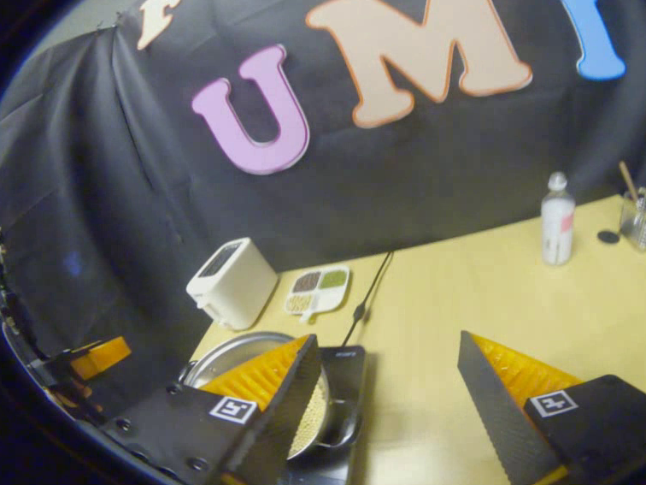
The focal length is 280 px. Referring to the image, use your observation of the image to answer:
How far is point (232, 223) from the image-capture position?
0.71 metres

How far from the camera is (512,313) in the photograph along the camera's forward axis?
0.36m

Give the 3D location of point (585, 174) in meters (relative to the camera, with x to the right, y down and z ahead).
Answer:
(0.584, -0.171, 0.389)

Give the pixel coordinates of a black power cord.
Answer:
(360, 313)

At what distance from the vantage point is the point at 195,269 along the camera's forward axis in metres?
0.78

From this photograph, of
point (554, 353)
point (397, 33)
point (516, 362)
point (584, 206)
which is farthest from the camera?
point (584, 206)

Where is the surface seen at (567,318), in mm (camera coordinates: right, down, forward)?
(367, 149, 285)

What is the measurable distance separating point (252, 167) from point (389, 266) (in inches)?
16.36

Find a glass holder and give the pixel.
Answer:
(641,219)

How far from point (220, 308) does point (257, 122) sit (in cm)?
47.6

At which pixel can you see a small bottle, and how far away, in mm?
(557, 219), 322 mm

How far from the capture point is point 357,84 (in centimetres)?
43.5

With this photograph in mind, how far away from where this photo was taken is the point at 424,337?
0.42m

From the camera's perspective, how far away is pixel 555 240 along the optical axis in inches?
13.58

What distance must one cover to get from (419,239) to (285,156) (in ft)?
1.25

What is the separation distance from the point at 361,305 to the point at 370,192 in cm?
27.3

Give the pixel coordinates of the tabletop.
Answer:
(607, 320)

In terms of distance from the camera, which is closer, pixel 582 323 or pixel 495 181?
pixel 582 323

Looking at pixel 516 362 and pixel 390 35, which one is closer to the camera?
pixel 516 362

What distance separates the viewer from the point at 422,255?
612 millimetres

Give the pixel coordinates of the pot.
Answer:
(222, 354)

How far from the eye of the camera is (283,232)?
70.1cm

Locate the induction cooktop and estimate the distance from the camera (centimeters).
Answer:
(342, 363), 39.6 centimeters
